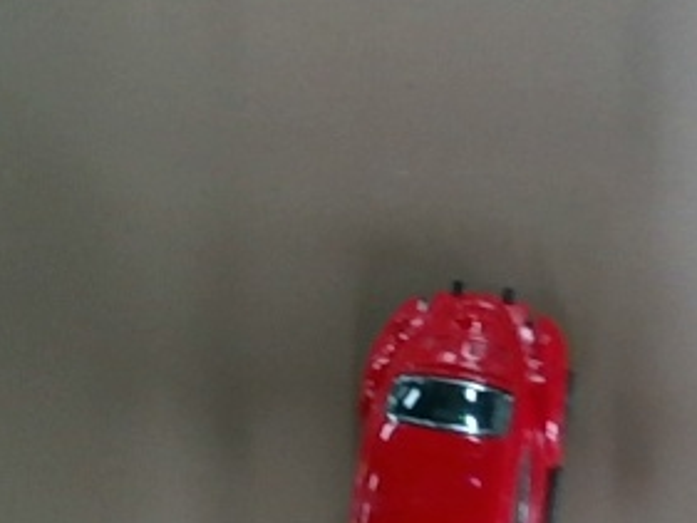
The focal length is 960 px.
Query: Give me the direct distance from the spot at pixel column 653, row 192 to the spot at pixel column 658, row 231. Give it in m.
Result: 0.008 m
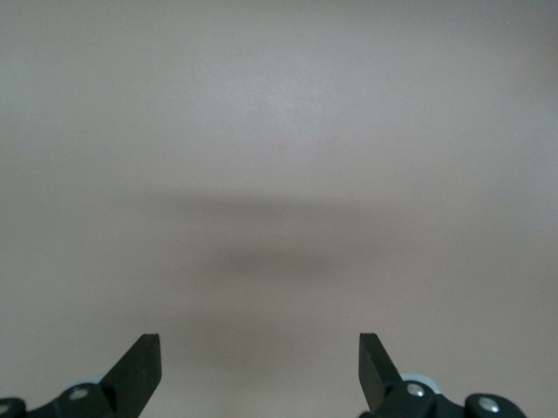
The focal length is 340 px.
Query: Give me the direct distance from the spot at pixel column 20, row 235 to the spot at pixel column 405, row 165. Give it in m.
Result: 0.604 m
